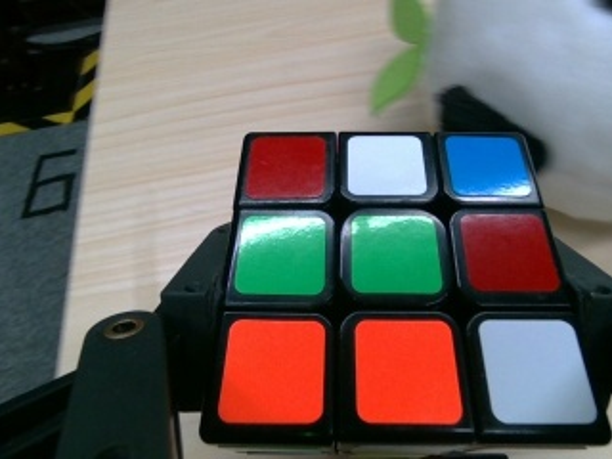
Looking at this photo, is the puzzle cube at pixel (400, 287) farther from the camera than the surface at (482, 98)?
[A] Yes [B] No
Answer: [B] No
In this image, is the surface at (2, 337) over 0.4 m away from the camera?
[A] No [B] Yes
Answer: [B] Yes
what depth is the surface at (199, 64) at
[A] 0.153 m [B] 0.094 m [C] 0.249 m [D] 0.058 m
Answer: [C] 0.249 m
Can you see whether the surface at (515, 104) or the surface at (484, 167) is farther from the camera?
[A] the surface at (484, 167) [B] the surface at (515, 104)
Answer: [B] the surface at (515, 104)
The surface at (593, 92) closer than the surface at (62, 92)?
[A] Yes [B] No
Answer: [A] Yes
In three-dimensional space, how far apart are the puzzle cube at pixel (400, 287) and the surface at (2, 337)?
[A] 1.023 m [B] 0.228 m [C] 0.484 m [D] 2.167 m
Answer: [A] 1.023 m
Next, the distance between the surface at (62, 92) and the surface at (593, 92).
[A] 4.255 m [B] 1.446 m [C] 2.480 m [D] 7.298 m
Answer: [B] 1.446 m
